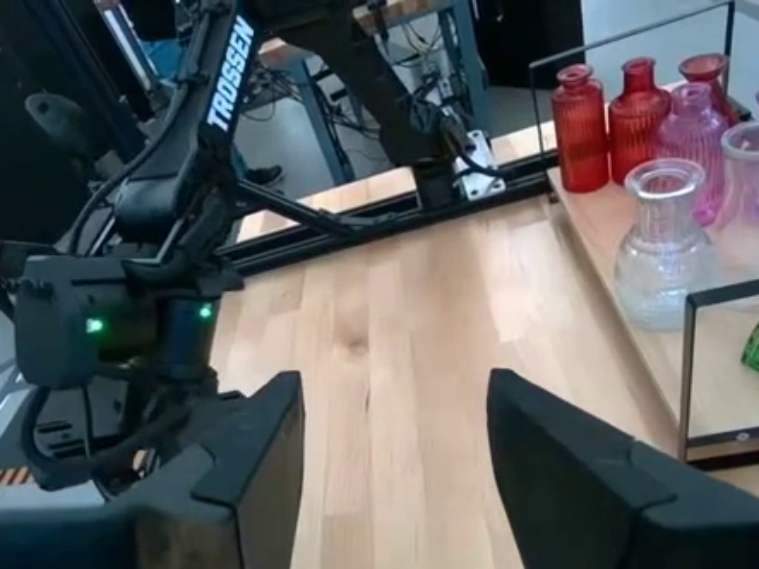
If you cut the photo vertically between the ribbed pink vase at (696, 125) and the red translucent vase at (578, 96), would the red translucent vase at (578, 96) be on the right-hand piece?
No.
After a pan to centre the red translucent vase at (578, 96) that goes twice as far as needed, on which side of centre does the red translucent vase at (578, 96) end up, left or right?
Left.
